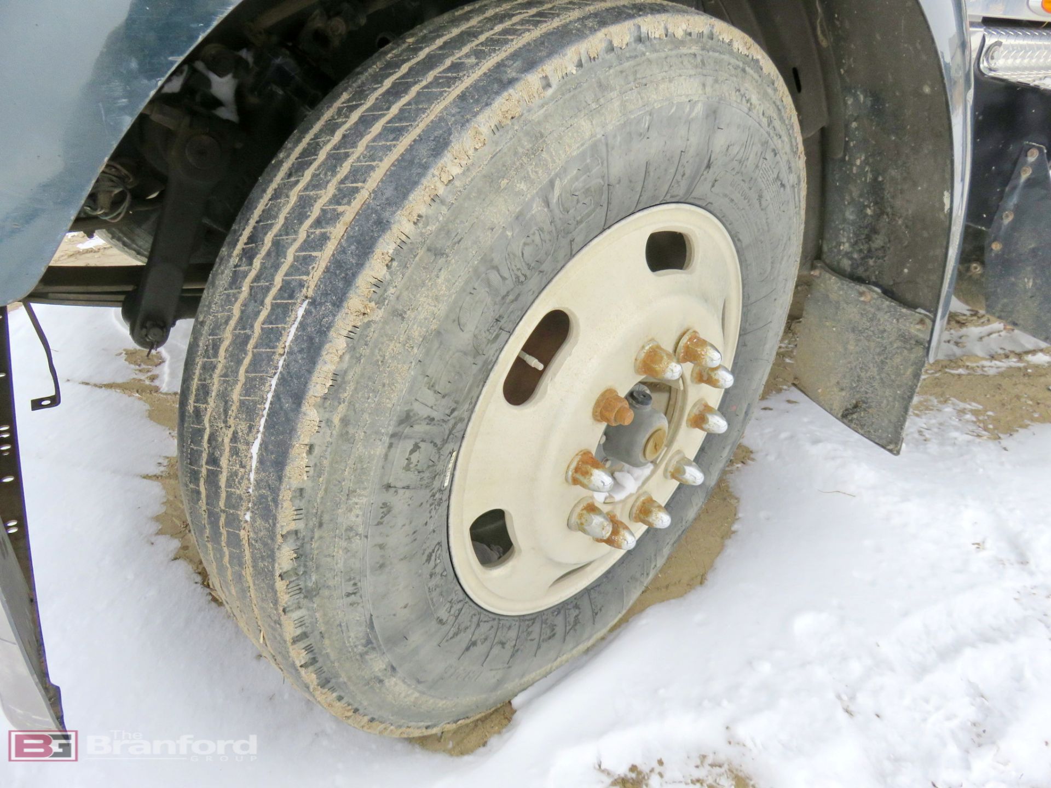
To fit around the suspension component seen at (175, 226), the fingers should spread 0.06m.
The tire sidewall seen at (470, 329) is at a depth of 1.05m.
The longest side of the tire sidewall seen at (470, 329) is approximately 0.90m.
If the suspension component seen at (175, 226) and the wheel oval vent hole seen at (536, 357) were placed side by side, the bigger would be the suspension component.
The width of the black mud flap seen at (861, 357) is 0.27m.
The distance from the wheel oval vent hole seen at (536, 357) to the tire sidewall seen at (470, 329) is 0.27m.
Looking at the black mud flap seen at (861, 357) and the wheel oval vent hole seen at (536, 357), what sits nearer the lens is the wheel oval vent hole.
